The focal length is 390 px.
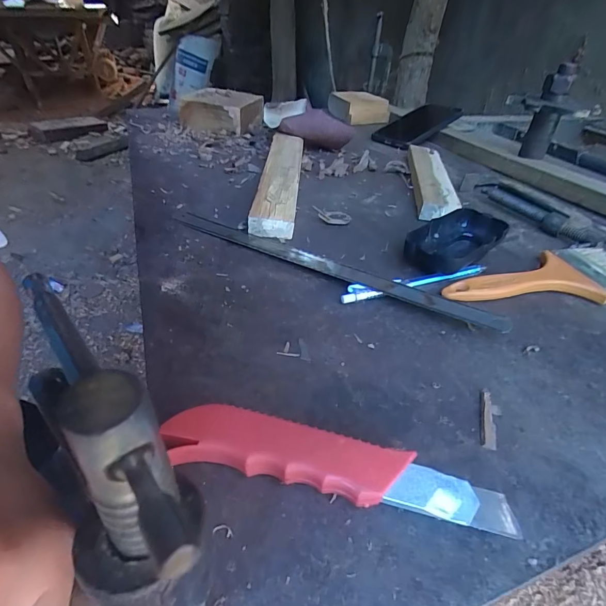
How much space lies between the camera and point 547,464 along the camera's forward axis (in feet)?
0.64

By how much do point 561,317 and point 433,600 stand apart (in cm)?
23.6

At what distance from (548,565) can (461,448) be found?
56 millimetres

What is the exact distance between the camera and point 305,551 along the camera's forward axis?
156 millimetres

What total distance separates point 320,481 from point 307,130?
499mm

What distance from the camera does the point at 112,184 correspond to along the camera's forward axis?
8.012 ft

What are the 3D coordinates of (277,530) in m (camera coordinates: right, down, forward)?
(-0.011, 0.095, 0.162)

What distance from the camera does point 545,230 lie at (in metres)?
0.42

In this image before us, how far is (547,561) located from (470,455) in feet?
0.16

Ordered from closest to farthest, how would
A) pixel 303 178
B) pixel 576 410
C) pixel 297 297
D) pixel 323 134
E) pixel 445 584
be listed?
pixel 445 584, pixel 576 410, pixel 297 297, pixel 303 178, pixel 323 134

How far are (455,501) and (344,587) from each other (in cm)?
5.8

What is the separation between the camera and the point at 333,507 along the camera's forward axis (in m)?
0.17

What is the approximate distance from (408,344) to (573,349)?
0.12m

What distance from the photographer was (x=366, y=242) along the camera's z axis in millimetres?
368

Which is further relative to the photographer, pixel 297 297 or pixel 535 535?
pixel 297 297

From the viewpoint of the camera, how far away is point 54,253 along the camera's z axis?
5.914 feet

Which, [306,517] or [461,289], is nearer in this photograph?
[306,517]

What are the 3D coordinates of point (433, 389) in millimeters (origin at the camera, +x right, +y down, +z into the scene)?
(77, 51, 228)

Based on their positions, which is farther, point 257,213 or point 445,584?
point 257,213

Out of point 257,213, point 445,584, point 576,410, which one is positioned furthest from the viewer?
point 257,213

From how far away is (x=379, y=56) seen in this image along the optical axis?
2.672 feet

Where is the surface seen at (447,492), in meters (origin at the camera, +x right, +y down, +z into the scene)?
(0.063, 0.082, 0.168)

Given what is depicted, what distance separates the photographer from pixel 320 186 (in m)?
0.47
